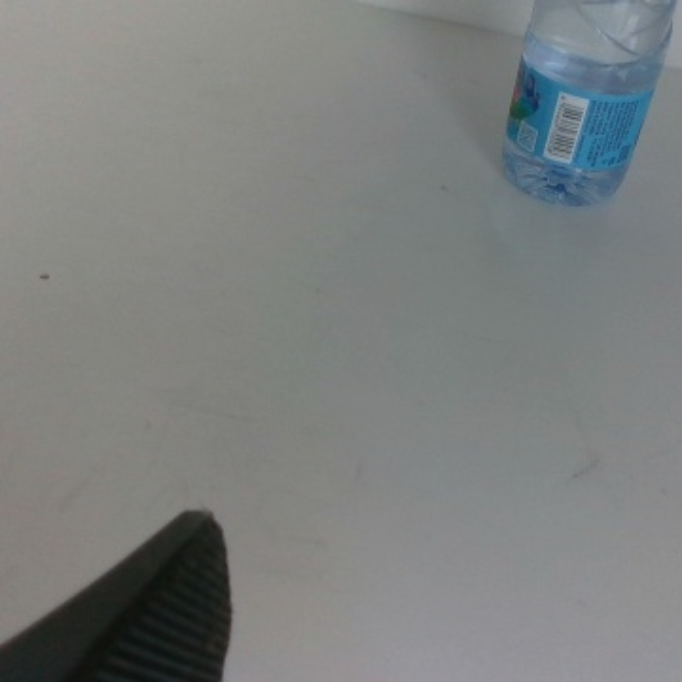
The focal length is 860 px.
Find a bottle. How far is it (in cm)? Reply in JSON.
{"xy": [595, 40], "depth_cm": 37.6}
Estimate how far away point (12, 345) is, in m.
0.300
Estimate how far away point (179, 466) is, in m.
0.272
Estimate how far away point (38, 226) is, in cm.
35.0
